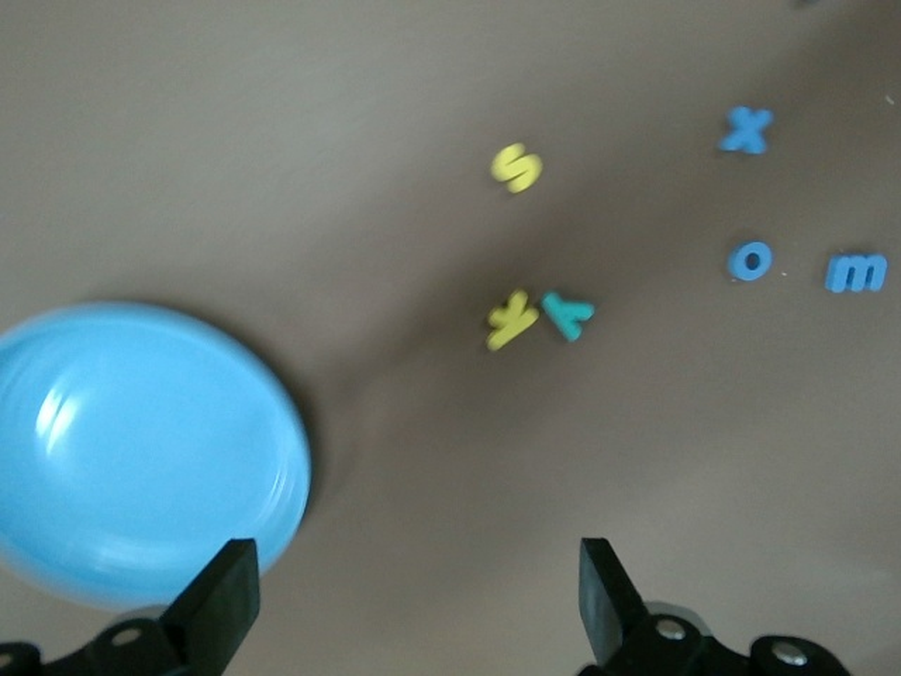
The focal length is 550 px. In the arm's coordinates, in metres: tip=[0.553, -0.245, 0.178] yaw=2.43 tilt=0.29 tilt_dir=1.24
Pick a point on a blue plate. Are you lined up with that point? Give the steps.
Blue plate: at (155, 447)
Going straight down, the gripper lands at: (404, 341)
Gap right in the image: about -0.157 m
Gap up in the image: about -0.057 m
Image right, in the arm's axes = (cos(yaw), sin(yaw)) = (cos(2.43), sin(2.43)) = (-0.757, 0.653)
Image up, in the arm's axes = (-sin(yaw), cos(yaw)) = (-0.653, -0.757)
Move = gap right * image right + gap up * image up = -0.157 * (-0.757, 0.653) + (-0.057) * (-0.653, -0.757) = (0.156, -0.059) m
Goal = tip + move = (0.553, -0.245) + (0.156, -0.059) = (0.709, -0.304) m
Length of the move = sqrt(0.156^2 + (-0.059)^2) = 0.167 m
Lined up (within 0.02 m)? 0.167 >= 0.02, so no
